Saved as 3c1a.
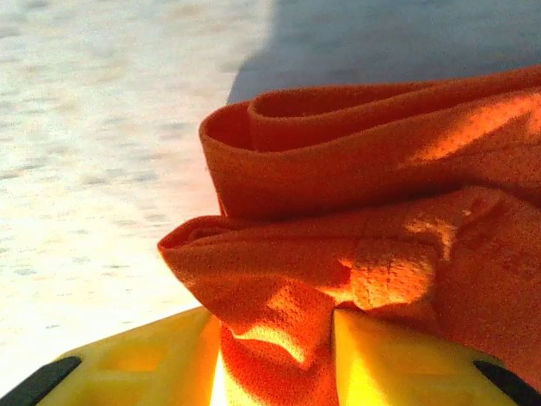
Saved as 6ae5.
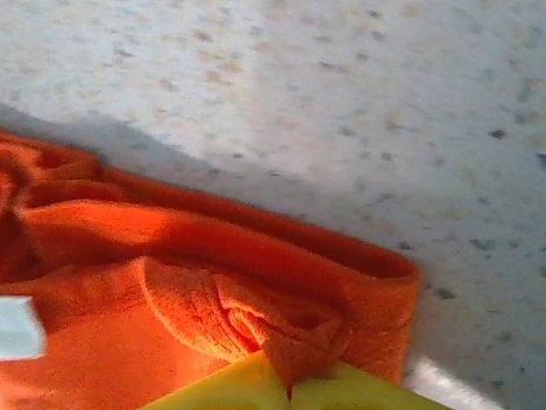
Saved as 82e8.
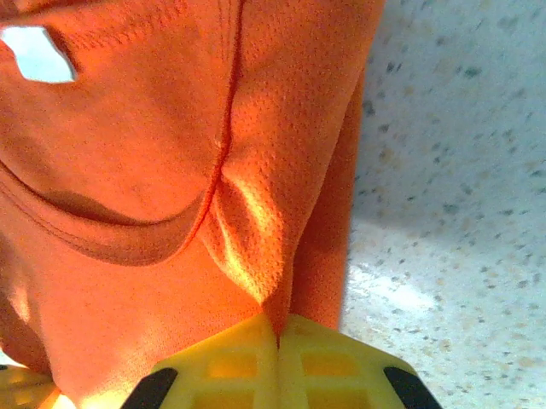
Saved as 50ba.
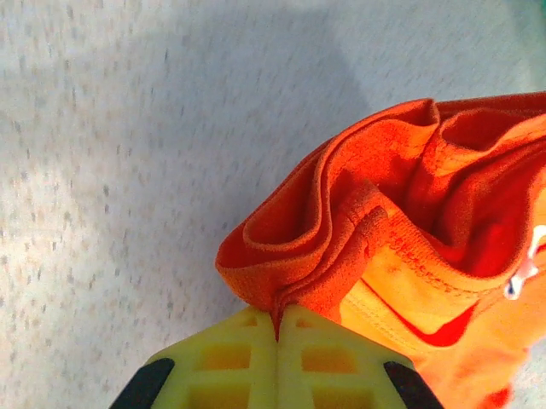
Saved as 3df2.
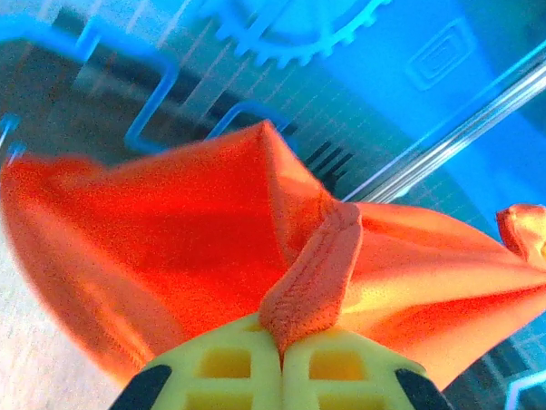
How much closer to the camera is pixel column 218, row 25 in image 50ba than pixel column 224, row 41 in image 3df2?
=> 19.5 centimetres.
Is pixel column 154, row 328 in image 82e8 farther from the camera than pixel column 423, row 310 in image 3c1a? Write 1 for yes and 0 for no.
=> 1
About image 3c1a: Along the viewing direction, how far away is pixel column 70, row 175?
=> 10.2 centimetres.
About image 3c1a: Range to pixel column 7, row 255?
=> 12.3 centimetres.
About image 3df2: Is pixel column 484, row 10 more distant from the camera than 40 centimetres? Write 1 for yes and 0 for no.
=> 1
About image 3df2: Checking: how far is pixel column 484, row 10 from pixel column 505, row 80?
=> 24.7 centimetres.
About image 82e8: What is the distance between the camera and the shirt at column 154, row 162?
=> 12.9 centimetres.
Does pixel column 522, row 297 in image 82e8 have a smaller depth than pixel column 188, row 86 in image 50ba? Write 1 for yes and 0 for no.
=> 1
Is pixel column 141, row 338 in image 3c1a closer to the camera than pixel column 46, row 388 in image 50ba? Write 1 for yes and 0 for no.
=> 1
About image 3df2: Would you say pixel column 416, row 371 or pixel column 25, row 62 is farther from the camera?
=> Pixel column 25, row 62.
